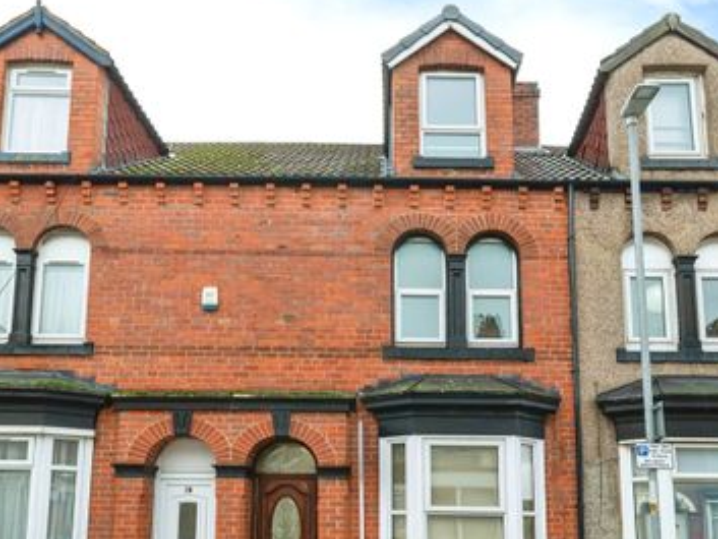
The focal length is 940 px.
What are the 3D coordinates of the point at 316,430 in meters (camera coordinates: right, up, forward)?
(-0.58, -2.20, 12.85)

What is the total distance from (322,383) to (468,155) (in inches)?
166

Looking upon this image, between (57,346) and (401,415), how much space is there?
4.97m

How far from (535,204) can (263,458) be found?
541 centimetres

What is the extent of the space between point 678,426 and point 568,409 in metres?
1.48

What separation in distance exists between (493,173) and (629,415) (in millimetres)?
4090

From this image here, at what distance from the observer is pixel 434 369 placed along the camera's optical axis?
1321 cm

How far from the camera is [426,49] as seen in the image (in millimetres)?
14740

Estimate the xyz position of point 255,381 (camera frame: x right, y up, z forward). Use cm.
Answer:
(-145, -158, 1324)

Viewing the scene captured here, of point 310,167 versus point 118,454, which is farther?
point 310,167

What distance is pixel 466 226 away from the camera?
13.8 metres

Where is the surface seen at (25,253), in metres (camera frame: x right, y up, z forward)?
(-4.82, 0.23, 13.78)

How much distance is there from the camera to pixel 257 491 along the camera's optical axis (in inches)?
516

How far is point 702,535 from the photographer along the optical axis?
12396 millimetres

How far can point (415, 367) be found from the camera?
43.4ft

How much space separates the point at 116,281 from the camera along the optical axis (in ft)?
44.8

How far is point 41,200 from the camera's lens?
13943 mm

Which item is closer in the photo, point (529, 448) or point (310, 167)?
point (529, 448)

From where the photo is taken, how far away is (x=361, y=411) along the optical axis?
42.7ft

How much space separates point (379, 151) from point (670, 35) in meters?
5.47
